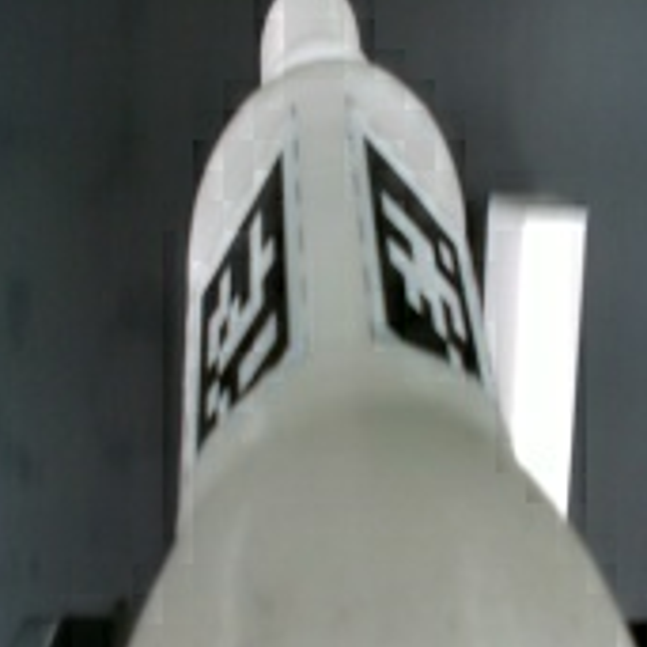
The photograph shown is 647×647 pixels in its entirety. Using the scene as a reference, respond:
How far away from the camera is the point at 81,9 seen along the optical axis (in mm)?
201

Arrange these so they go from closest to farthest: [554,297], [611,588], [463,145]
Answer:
[554,297], [463,145], [611,588]

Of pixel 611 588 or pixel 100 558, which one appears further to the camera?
pixel 611 588

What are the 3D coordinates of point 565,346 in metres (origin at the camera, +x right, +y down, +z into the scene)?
(0.080, 0.004, 0.197)

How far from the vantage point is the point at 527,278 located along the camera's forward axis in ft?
0.638

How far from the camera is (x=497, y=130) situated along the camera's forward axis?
0.725ft

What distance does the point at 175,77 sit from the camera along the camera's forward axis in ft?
0.677

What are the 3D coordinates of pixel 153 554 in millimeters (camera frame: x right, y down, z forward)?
(-64, 49, 223)

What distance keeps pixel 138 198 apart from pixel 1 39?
5.1 centimetres

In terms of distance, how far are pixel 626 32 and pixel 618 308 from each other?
58mm

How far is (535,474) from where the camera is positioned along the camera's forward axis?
0.202m

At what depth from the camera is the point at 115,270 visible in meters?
0.210

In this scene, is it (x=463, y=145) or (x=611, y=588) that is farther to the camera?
(x=611, y=588)

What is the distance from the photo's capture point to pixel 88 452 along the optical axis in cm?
21.6

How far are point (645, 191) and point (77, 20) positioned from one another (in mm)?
208

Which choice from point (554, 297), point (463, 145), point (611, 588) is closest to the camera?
point (554, 297)

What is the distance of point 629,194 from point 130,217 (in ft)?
0.606

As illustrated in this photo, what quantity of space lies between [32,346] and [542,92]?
7.49 inches

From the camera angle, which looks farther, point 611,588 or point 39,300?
point 611,588

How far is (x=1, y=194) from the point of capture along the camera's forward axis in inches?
8.02

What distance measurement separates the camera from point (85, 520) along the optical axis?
0.218 m

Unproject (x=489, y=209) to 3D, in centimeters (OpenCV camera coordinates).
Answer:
(6.1, -2.3, 22.0)
